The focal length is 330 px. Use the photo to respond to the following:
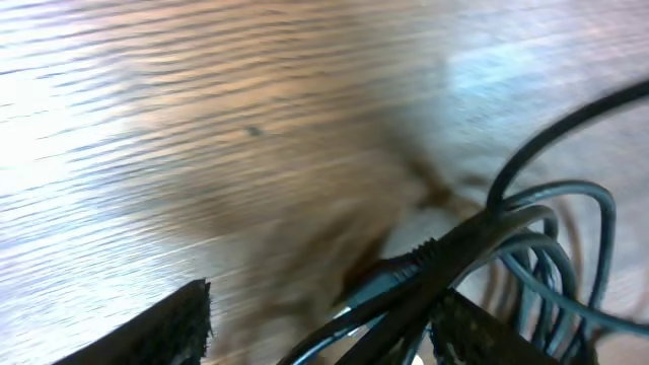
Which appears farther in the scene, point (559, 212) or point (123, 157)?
point (559, 212)

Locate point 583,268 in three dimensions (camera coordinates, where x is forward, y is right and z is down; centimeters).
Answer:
(18.2, 14.4, 4.7)

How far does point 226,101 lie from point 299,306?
0.083 metres

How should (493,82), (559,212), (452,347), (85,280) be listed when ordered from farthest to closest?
(559,212) → (493,82) → (85,280) → (452,347)

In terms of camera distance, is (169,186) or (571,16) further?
(571,16)

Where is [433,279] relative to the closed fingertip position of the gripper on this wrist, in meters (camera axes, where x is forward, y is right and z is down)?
(-0.001, 0.032, -0.006)

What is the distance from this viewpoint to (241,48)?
10.1cm

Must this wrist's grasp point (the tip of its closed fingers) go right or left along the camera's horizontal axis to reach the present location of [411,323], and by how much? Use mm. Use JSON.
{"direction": "right", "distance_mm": 23}

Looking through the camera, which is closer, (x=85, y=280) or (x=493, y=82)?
(x=85, y=280)

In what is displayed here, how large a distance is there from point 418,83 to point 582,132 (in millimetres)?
93

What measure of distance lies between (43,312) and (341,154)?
11.0 cm

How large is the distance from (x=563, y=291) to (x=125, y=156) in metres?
0.201

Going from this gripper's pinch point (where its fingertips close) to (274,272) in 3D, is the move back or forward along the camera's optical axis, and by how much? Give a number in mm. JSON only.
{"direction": "forward", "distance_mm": 30}

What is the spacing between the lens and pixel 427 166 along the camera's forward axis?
0.435 ft

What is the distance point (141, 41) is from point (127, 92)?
15 millimetres

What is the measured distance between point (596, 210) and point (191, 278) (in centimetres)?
20.0

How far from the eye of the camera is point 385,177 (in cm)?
12.8

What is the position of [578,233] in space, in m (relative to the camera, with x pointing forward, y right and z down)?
(0.173, 0.134, 0.027)

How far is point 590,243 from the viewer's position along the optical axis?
0.178 m

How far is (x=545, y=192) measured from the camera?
0.153 metres

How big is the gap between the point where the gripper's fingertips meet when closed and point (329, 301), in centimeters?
4.4

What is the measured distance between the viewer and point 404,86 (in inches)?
4.75

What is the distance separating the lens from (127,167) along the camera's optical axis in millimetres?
100

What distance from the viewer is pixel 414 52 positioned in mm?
118

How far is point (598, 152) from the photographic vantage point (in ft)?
0.527

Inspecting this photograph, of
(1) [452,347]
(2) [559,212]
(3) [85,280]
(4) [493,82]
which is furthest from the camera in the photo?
(2) [559,212]

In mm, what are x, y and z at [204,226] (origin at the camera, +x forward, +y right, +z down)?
(112, -41, 15)
